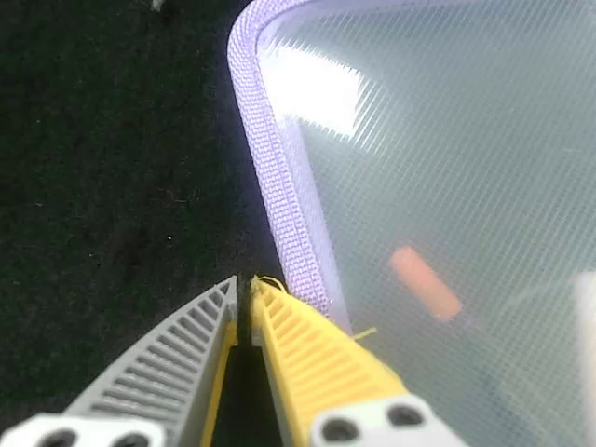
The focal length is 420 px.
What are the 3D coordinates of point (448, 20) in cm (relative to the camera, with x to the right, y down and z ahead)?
(5.8, -7.1, 15.3)

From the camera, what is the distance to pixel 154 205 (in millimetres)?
147

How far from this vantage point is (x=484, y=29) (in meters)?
0.154

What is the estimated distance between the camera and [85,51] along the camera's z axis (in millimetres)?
151

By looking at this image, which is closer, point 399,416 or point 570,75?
point 399,416

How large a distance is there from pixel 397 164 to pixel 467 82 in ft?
0.124

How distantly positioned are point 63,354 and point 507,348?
0.153 metres

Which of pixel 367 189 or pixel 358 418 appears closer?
pixel 358 418

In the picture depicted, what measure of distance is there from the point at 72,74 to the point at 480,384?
0.597 feet

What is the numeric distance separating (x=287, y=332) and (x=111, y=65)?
114 millimetres

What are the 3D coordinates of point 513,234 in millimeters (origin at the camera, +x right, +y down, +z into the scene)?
(83, 6, 156)

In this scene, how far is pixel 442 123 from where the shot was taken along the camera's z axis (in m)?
0.159

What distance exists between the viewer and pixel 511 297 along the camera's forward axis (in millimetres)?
153

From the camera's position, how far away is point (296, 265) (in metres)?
0.146

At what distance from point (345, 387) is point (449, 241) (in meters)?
0.090

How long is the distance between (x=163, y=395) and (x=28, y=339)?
8.9 centimetres

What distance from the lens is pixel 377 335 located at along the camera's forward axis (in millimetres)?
136

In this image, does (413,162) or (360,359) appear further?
(413,162)

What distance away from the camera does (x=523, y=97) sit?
0.160 m

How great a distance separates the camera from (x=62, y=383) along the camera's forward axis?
14.0 cm

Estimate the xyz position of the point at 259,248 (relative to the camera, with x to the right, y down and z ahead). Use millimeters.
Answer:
(-10, 10, 147)
